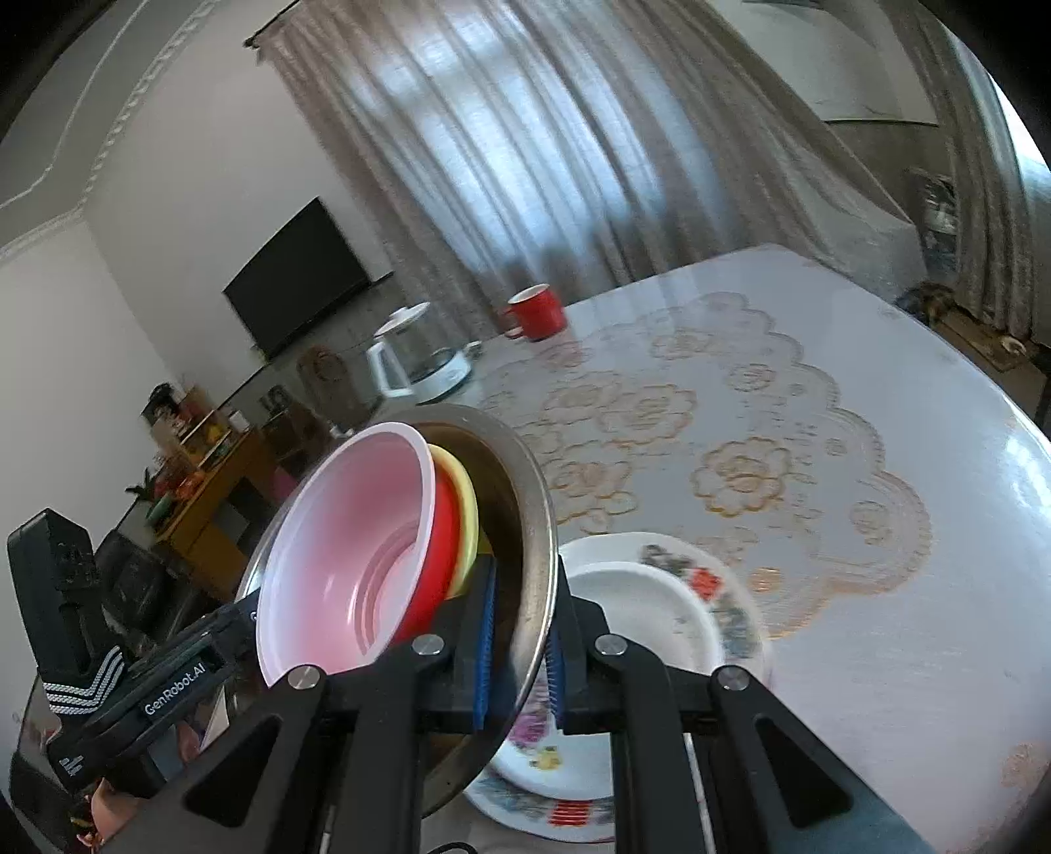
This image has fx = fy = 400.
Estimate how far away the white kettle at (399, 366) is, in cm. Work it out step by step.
True size: about 15.8 cm
Endpoints: (375, 384), (446, 335)
Apparent size = sqrt((446 - 375)^2 + (384 - 335)^2) = 86 px
Distance = focal length * true size / apparent size = 400 * 15.8 / 86 = 73.5 cm
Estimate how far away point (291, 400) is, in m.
2.381
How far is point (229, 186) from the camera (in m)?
1.494
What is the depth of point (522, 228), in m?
1.590
